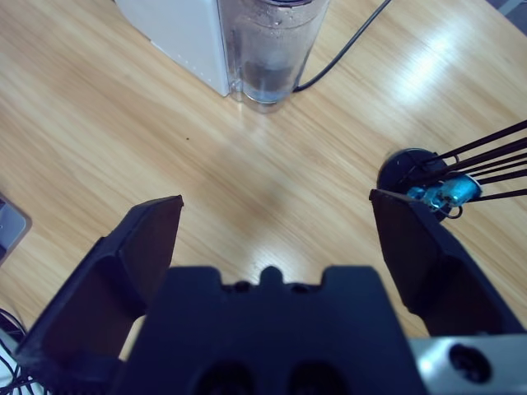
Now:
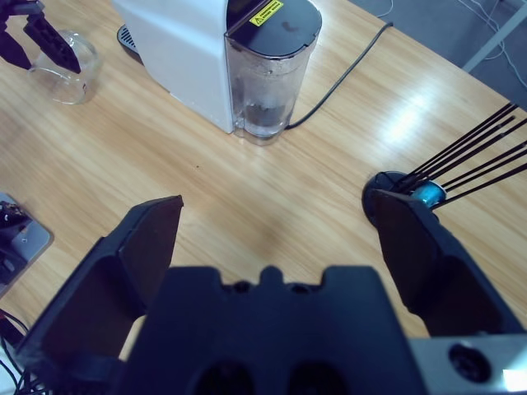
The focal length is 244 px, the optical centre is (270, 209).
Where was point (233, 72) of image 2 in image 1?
[227, 20]
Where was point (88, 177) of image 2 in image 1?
[61, 150]
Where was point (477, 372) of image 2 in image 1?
on the gripper
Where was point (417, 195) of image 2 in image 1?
[448, 189]
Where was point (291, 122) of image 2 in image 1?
[300, 83]
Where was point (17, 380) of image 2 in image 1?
[13, 369]
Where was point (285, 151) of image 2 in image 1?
[291, 120]
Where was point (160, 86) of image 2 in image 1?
[138, 31]
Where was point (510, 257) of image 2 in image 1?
out of view
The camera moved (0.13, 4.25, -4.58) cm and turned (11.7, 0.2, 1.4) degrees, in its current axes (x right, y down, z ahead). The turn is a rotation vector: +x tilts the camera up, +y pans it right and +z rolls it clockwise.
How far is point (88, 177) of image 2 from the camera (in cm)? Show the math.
Match in image 1: (61, 150)
Lens distortion: small
With the camera's turn undone = (61, 150) rotated by (-11.7, -0.2, -1.4) degrees = (64, 206)
Parallax in y = 206 - 177 = 29 px
Pixels from centre = 206 - 209 = -3 px
Depth = (focal length · move down - pixels from centre · move ahead) / parallax = (244 · 4.25 - (-3) · (-4.58)) / 29 = (1037 - 13.74) / 29 = 1023.26 / 29 = 35.3 cm
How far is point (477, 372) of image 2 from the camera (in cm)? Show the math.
Match in image 1: it moves with the camera, so can't triangulate
Depth ≈ 4.5 cm
